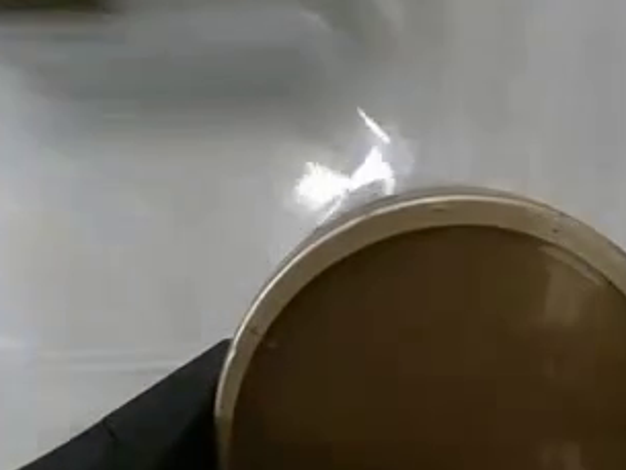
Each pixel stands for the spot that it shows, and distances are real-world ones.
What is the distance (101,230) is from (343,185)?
0.12m

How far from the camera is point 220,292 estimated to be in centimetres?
32.0

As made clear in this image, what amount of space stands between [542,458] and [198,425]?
0.138 ft

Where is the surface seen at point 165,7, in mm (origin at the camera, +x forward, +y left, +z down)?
(346, 73, -115)

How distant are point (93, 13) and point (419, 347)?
0.984ft

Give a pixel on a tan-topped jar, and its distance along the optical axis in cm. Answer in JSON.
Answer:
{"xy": [460, 405], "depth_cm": 8.0}

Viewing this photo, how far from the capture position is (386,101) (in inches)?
13.01

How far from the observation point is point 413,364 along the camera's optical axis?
81 millimetres

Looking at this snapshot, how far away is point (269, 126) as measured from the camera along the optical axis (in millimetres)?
333

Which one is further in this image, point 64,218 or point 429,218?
point 64,218

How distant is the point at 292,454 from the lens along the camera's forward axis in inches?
3.24

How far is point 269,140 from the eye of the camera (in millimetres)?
332

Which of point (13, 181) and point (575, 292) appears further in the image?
point (13, 181)

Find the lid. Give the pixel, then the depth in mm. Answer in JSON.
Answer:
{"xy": [460, 294], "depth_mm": 79}

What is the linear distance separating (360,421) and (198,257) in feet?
0.82

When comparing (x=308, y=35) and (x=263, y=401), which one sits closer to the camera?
(x=263, y=401)

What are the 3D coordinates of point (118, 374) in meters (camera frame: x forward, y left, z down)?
(0.318, 0.091, 0.066)

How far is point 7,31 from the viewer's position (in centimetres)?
35.3

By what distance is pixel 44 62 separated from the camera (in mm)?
348
